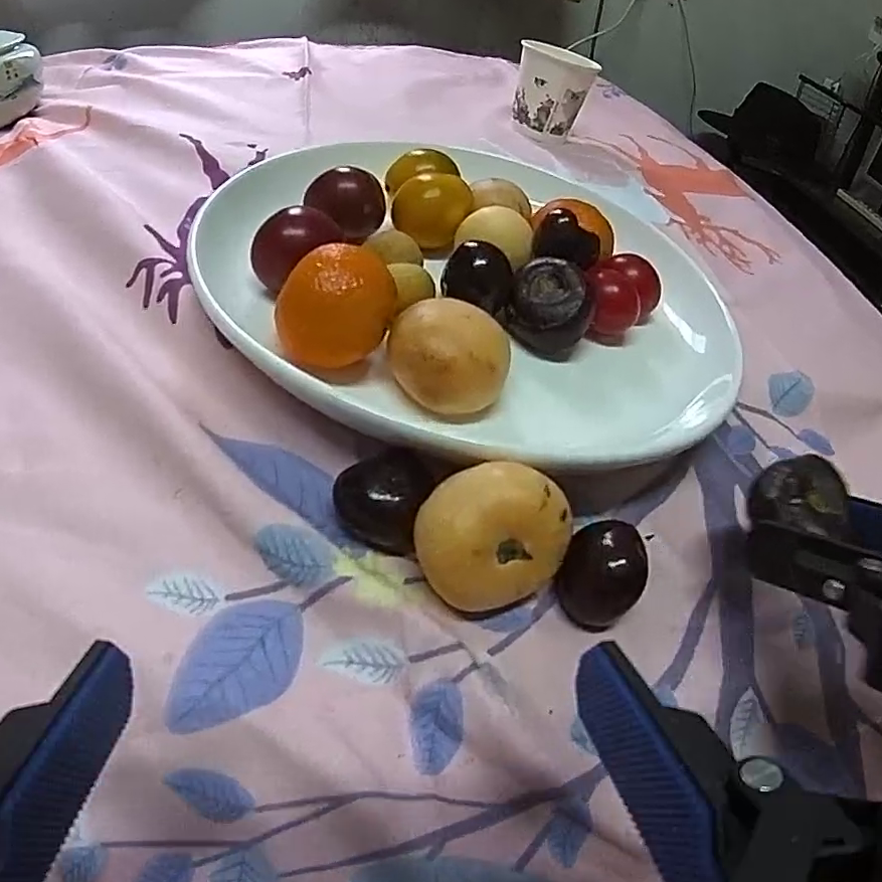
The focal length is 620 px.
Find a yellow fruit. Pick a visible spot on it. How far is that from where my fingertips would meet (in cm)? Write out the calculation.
Where the fingertips would meet: pixel (350, 637), depth ≈ 13.1 cm
Yellow fruit: pixel (494, 535), depth ≈ 16.5 cm
Forward = object depth - fingertip depth = 16.5 - 13.1 = 3.4 cm
Right of the fingertips ≈ 3.9 cm
Down from the fingertips ≈ -1.9 cm
Straight-line distance = √(forward² + right² + down²) = √(3.4² + 3.9² + (-1.9)²) = 5.5 cm
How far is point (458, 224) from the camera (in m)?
0.280
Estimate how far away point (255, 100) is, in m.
0.464
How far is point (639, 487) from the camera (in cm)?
22.0
